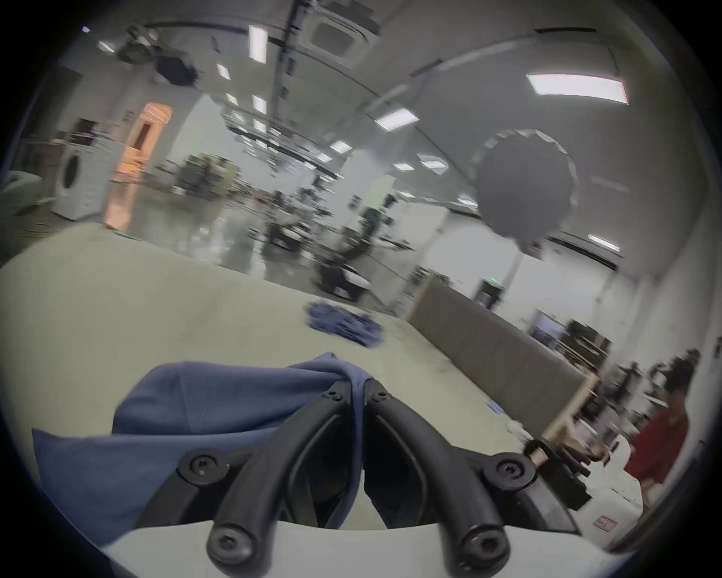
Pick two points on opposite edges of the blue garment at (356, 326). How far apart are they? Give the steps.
Real size ≈ 33.0 cm
Edge pixels: (308, 310), (382, 335)
Size in pixels = √((382 - 308)² + (335 - 310)²) = 78 px
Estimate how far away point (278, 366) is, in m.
0.468
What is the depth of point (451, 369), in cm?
95.4
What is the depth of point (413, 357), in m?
0.898
